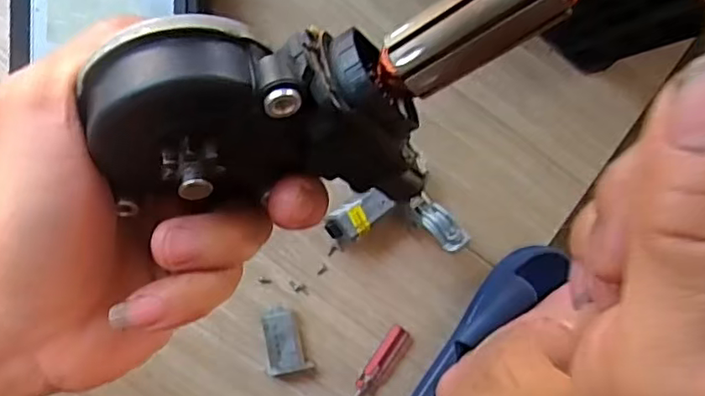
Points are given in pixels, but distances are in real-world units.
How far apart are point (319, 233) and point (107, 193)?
20.18 inches

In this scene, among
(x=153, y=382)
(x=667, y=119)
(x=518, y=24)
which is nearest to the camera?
(x=667, y=119)

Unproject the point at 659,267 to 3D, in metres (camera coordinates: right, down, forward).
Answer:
(0.059, 0.014, 0.133)

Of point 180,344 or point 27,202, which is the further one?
point 180,344

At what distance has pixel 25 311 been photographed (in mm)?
162

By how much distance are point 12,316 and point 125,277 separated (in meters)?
0.04

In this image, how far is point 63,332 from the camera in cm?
17.0

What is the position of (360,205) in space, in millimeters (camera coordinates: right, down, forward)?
(4, 8, 632)

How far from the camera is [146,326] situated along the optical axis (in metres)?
0.17

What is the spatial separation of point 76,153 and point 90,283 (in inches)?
1.60

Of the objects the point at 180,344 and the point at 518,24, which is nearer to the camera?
the point at 518,24

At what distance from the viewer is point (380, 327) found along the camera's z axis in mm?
702

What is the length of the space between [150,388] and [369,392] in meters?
0.25

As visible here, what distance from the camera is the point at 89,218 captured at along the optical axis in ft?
0.54

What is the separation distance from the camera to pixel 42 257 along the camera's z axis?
157mm

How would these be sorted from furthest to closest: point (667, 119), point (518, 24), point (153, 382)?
point (153, 382)
point (518, 24)
point (667, 119)

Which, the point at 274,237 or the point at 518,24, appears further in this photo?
the point at 274,237

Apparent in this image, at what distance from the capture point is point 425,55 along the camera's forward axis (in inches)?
6.50

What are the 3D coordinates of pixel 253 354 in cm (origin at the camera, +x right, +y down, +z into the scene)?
(-11.4, 17.7, 66.6)

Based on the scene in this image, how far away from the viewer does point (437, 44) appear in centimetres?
16.3

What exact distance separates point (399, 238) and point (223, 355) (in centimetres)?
23.9

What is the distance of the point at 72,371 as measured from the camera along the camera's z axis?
17.7 centimetres
